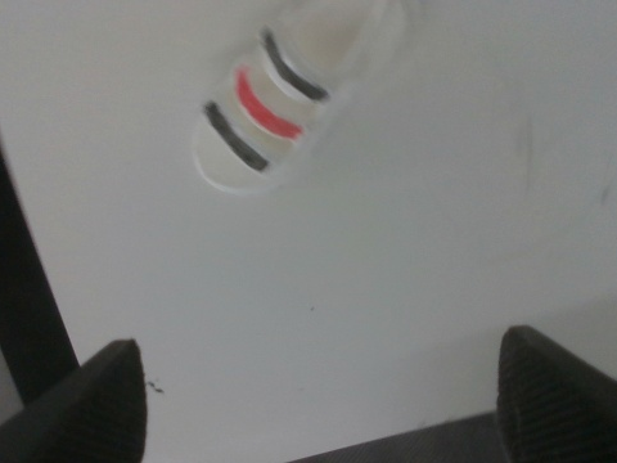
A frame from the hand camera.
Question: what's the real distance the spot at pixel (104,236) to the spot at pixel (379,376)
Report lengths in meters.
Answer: Roughly 0.168 m.

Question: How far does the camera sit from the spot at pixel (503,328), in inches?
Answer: Roughly 11.4 in.

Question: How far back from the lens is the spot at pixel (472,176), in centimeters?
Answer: Roughly 28.6 cm.

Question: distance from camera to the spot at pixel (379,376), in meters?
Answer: Roughly 0.304 m.

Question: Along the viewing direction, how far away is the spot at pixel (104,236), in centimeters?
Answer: Roughly 32.3 cm.

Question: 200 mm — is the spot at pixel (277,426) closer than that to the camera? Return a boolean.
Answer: False

